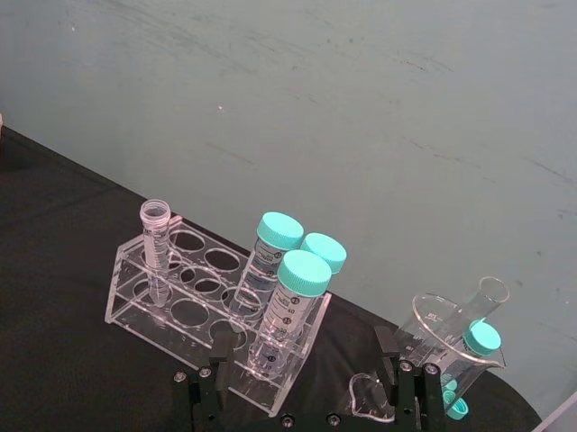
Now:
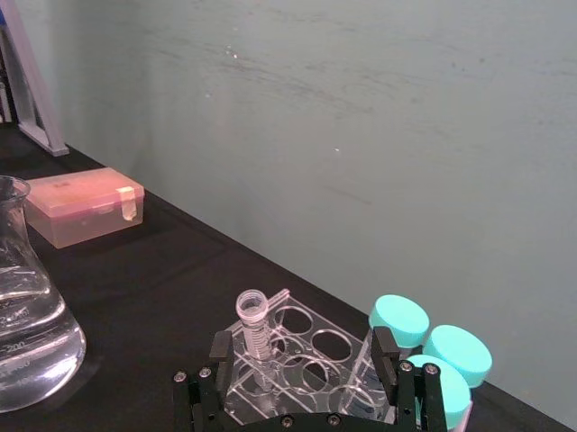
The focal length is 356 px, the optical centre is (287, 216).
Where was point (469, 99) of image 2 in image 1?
[339, 73]
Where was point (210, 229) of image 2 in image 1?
[85, 170]
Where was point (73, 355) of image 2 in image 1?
out of view
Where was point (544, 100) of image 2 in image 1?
[394, 83]
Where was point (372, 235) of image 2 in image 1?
[250, 192]
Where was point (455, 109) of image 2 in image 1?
[328, 81]
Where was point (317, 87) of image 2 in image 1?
[203, 41]
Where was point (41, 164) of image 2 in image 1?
out of view
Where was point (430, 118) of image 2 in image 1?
[306, 86]
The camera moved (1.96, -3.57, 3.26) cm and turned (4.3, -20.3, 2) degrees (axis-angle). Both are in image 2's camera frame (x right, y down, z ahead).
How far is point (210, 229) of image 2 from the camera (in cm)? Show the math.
Same point in image 1: (85, 170)
Lens distortion: small
Corrected for the turn = (85, 170) rotated by (-4.3, 20.3, -2) degrees = (229, 205)
Shift in y = 205 − 229 = -24 px
Pixels from centre = 205 − 216 = -11 px
Depth = (focal length × move down − pixels from centre × move ahead) ÷ shift = (356 × (-3.57) − (-11) × 3.26) ÷ (-24) = (-1270.92 − (-35.86)) ÷ (-24) = -1235.06 ÷ (-24) = 51.5 cm
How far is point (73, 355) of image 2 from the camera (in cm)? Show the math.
Same point in image 1: out of view, so can't triangulate
Depth by eye ≈ 26.4 cm
